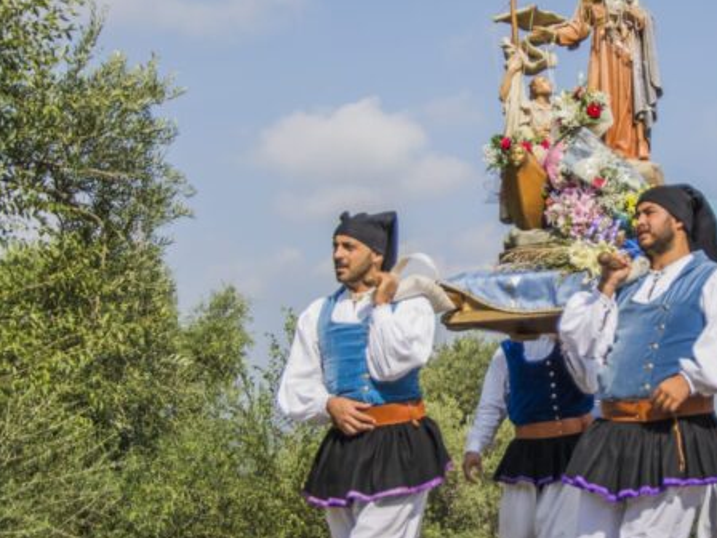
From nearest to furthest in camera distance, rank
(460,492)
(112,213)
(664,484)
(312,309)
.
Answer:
(664,484), (312,309), (112,213), (460,492)

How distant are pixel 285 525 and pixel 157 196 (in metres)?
3.48

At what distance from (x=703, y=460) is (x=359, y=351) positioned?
1.67 meters

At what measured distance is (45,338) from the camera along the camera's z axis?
424 inches

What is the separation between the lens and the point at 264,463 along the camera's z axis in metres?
13.8

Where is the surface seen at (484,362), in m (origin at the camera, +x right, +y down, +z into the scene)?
(4.30, 3.20, 46.25)

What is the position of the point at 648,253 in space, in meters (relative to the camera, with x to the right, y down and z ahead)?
(1.31, -0.07, 6.09)

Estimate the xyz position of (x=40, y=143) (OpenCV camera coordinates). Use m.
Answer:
(-2.60, -1.03, 11.31)

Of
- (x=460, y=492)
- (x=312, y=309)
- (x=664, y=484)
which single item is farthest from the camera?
(x=460, y=492)

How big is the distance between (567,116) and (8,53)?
14.5 ft

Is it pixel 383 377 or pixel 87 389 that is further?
pixel 87 389

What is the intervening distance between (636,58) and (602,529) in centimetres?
597

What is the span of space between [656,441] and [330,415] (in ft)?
5.12

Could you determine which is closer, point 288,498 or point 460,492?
point 288,498

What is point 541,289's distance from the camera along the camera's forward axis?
328 inches

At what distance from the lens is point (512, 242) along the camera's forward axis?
9458 mm

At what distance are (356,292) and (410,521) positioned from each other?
1.14 metres

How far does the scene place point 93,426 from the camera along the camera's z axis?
1080cm

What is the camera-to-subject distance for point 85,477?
942cm

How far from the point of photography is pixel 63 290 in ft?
38.4

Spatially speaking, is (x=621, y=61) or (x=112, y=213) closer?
(x=621, y=61)

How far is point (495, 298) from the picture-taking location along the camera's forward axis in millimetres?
8339

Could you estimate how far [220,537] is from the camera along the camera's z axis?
1306cm
